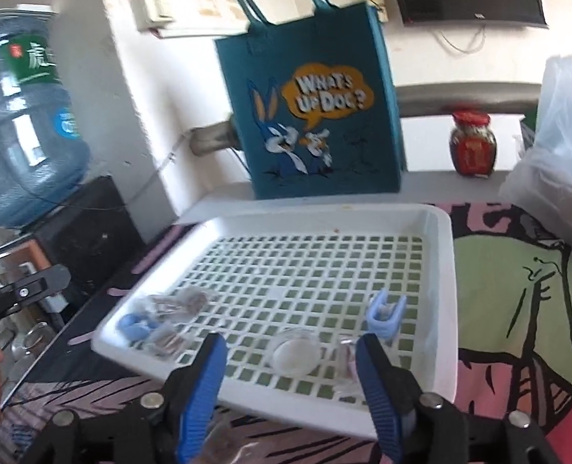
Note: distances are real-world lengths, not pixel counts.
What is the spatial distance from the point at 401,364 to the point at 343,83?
384 mm

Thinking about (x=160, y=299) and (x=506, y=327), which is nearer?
(x=506, y=327)

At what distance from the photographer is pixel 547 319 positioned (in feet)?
0.588

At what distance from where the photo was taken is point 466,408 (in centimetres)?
15.1

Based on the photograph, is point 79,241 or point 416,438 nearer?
point 416,438

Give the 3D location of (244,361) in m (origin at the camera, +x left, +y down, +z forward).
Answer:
(0.032, 0.099, 0.225)

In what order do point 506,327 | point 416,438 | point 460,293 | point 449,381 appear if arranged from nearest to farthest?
point 416,438, point 449,381, point 506,327, point 460,293

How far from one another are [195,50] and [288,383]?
0.737 m

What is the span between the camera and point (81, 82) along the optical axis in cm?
49.3

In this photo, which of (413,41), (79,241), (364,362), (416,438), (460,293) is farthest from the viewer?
(413,41)

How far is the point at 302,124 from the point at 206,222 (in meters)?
0.213

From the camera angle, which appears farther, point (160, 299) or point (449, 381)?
point (160, 299)

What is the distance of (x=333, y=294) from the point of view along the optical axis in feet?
0.883

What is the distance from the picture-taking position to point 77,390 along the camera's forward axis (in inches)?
9.46

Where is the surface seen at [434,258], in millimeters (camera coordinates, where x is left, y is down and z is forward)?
(-130, 22, 253)

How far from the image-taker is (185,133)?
0.627 m

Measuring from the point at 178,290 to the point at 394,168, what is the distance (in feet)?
1.110

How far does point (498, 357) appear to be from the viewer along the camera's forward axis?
17.3 centimetres

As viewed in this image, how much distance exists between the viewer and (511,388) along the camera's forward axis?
149 millimetres

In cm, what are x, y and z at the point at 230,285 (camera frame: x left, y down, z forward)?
(5.8, 5.5, 32.2)

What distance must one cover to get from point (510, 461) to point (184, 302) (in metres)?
0.303

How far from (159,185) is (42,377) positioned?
0.413 metres

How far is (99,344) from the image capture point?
24.6 centimetres
